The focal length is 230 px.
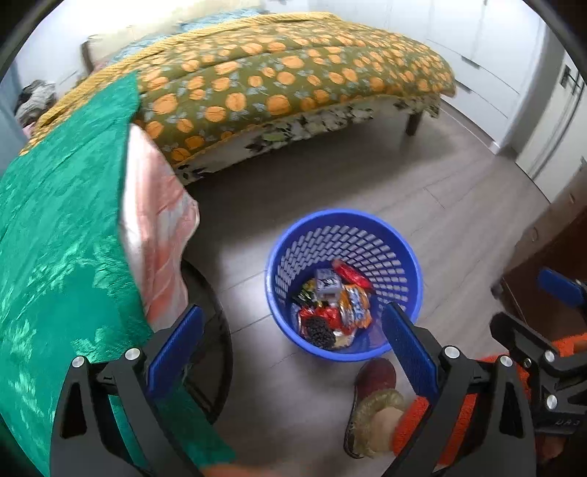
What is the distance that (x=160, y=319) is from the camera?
184 millimetres

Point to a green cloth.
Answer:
(62, 239)

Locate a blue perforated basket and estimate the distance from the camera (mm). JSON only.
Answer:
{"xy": [382, 253], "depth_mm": 413}

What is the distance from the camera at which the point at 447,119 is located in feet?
3.540

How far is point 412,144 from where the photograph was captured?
0.889 metres

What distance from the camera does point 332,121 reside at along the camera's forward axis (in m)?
0.623

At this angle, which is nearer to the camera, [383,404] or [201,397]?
[383,404]

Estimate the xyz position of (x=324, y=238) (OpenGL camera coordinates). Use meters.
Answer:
(0.062, 0.015, -0.443)

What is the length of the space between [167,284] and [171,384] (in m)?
0.162

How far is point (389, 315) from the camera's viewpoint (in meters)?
0.098

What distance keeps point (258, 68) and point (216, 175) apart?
47.7 centimetres

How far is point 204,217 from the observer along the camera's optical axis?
0.691m

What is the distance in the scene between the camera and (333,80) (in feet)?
1.364

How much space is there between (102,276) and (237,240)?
562 millimetres

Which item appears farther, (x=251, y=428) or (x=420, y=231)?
(x=420, y=231)

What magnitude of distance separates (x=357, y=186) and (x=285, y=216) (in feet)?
0.920

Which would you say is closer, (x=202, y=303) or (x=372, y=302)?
(x=372, y=302)

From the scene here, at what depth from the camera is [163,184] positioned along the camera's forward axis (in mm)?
208

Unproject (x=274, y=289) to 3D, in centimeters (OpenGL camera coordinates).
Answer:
(-2.8, -6.6, -33.9)
